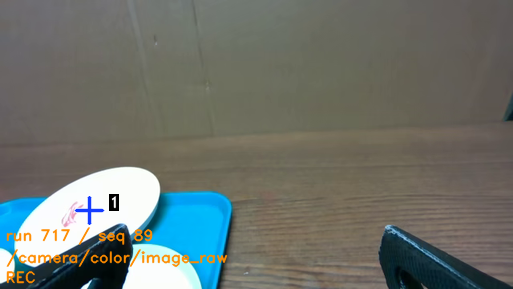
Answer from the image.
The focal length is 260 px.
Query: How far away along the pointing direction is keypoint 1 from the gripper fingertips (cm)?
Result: 24.8
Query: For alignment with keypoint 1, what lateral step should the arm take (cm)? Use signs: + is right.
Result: -25.8
